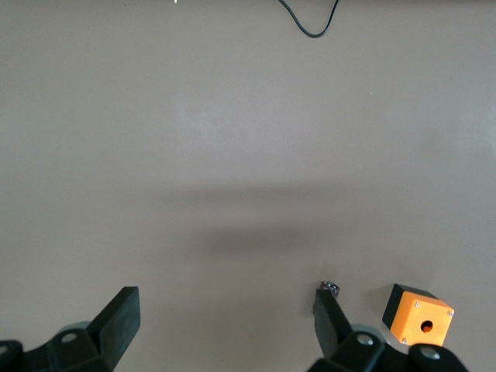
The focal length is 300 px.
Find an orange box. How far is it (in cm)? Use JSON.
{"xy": [418, 321], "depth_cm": 48.8}
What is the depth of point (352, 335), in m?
0.107
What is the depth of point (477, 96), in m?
0.505
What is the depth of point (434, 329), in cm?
49.0
